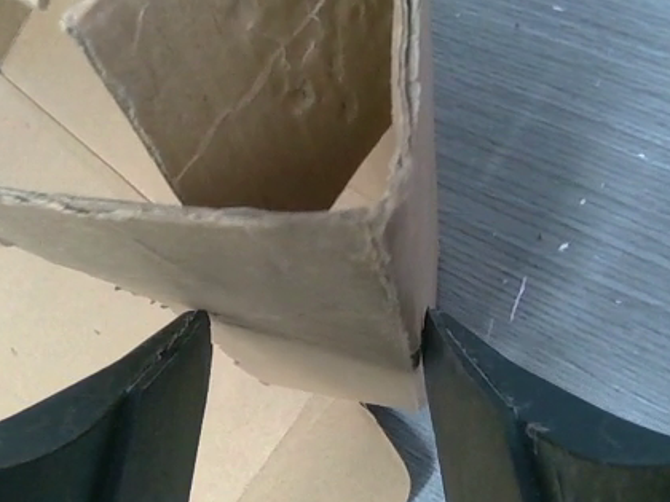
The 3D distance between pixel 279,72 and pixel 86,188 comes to 21.7 cm.
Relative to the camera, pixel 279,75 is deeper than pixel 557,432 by 4.7 cm.
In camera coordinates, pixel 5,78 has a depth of 33.7 cm.
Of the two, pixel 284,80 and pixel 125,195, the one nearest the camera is pixel 284,80.
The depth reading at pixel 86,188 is 30.9 cm.
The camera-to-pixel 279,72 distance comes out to 12.4 cm.
